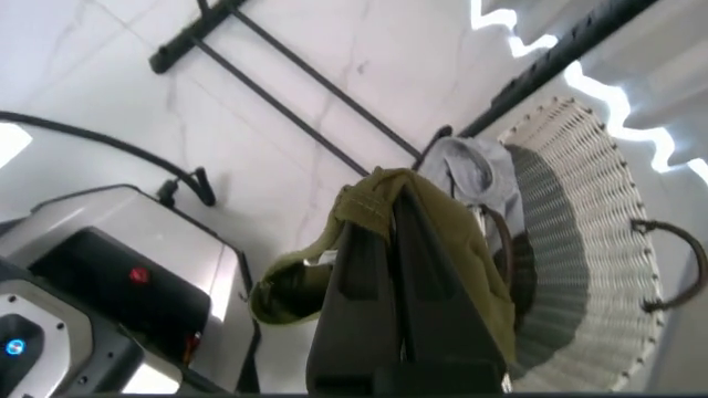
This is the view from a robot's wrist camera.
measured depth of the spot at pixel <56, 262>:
62 cm.
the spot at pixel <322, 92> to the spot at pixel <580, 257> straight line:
76 cm.
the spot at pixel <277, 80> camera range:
101 cm.
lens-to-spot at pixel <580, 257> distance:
72 cm.
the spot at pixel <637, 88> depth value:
109 cm.
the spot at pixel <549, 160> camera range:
74 cm.
